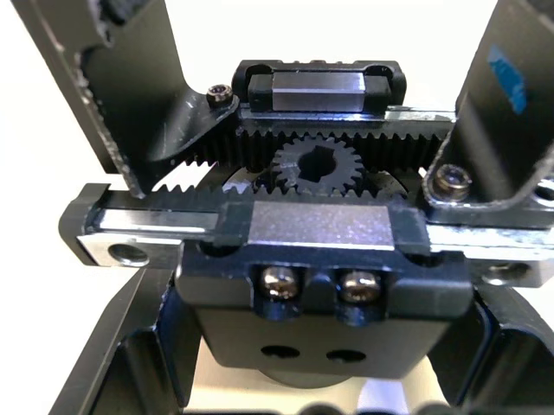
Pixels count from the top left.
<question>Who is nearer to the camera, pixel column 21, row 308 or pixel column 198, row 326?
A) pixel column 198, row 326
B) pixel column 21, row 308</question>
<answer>A</answer>
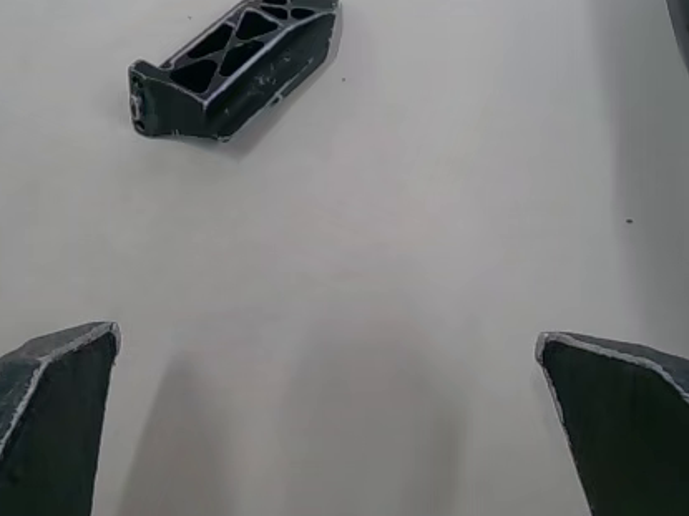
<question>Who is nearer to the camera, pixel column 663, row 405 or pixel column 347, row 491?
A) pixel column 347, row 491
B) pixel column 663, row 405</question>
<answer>B</answer>
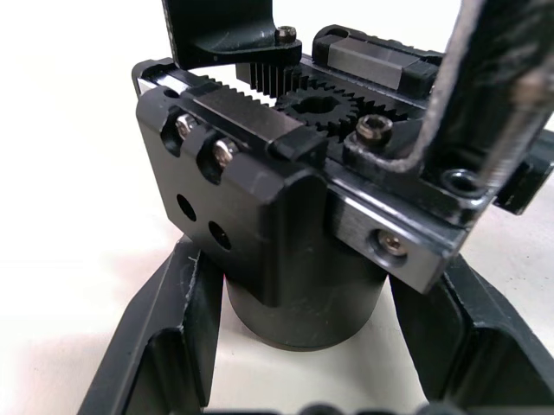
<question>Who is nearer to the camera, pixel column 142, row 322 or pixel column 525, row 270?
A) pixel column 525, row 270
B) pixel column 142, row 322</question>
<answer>B</answer>
